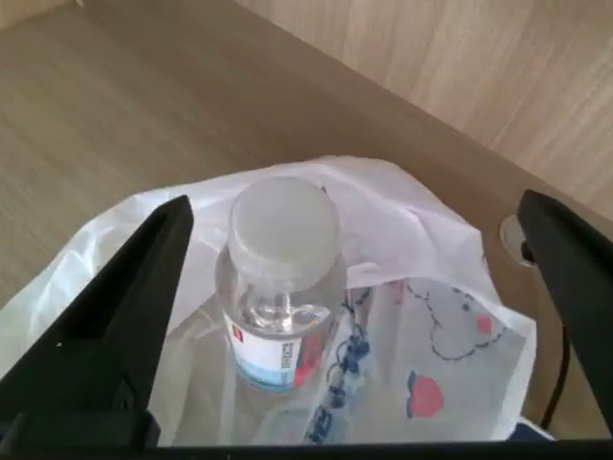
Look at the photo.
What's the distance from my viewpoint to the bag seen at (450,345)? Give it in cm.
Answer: 28.7 cm.
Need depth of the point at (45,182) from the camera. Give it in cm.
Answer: 39.8 cm.
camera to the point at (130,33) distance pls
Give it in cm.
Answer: 53.6 cm.
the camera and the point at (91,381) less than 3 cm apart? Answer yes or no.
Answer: No.
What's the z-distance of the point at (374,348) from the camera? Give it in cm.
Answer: 31.4 cm.
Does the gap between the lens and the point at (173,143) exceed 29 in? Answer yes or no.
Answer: No.
